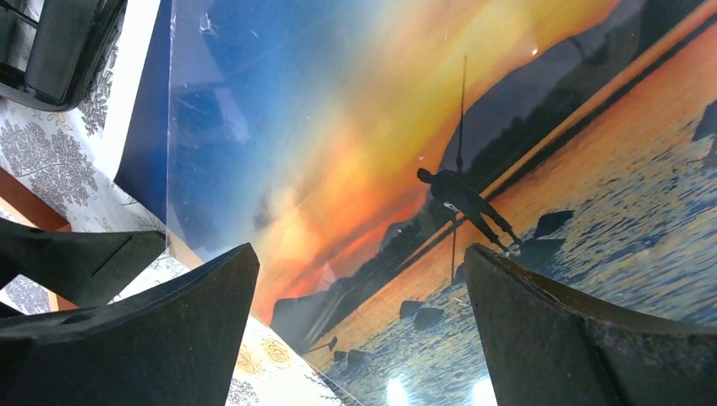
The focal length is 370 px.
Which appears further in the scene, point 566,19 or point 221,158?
point 221,158

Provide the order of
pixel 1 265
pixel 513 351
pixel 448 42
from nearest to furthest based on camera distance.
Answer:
pixel 513 351 → pixel 448 42 → pixel 1 265

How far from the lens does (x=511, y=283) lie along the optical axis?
0.102 meters

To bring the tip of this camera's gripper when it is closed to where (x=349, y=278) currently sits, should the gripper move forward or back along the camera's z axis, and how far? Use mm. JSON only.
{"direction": "forward", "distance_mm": 37}

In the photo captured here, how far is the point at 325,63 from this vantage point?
0.475 ft

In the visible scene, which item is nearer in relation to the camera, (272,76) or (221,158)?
(272,76)

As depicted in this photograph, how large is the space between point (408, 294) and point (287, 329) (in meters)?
0.093

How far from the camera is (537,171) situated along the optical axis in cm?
12.7

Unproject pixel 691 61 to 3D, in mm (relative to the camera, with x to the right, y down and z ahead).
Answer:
(89, -40, 98)

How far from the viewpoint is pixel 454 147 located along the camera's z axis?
13.6cm

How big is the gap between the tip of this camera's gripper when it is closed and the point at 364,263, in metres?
0.030

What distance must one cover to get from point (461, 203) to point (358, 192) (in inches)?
1.77

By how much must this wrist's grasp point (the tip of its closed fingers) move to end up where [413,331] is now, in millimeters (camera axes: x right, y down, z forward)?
(27, 43, 33)

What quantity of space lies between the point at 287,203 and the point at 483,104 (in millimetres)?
105

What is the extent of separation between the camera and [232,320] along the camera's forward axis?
0.396ft

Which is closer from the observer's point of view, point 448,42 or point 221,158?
point 448,42

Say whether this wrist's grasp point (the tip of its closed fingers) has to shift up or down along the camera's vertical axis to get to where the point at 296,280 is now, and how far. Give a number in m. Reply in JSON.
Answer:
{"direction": "down", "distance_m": 0.023}

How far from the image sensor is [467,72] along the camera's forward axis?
0.406ft

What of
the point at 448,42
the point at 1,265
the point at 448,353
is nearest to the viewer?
the point at 448,42

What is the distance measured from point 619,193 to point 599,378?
0.251 ft

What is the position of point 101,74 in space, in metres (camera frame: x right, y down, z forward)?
(-0.156, -0.079, 0.216)

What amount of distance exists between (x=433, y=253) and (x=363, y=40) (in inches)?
3.56

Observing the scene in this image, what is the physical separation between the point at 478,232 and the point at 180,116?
16.1 cm

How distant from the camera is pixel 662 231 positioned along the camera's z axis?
117 millimetres

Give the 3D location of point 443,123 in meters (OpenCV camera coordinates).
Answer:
(0.030, -0.031, 0.134)

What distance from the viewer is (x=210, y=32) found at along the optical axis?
16.3cm

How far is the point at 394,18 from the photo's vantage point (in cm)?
12.7
